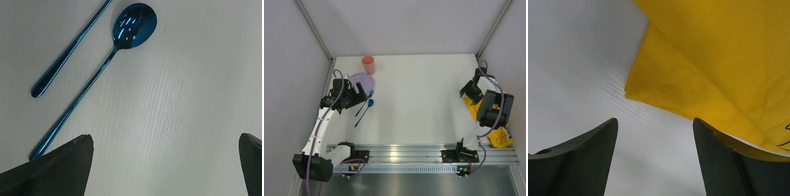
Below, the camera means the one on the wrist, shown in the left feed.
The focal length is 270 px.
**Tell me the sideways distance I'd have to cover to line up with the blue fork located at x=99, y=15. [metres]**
left 0.070 m

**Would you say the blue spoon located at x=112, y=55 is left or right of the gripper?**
left

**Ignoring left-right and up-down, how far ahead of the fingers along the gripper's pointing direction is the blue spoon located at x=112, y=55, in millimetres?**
148 mm

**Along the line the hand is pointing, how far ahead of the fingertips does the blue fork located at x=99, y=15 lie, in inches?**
6.6 in

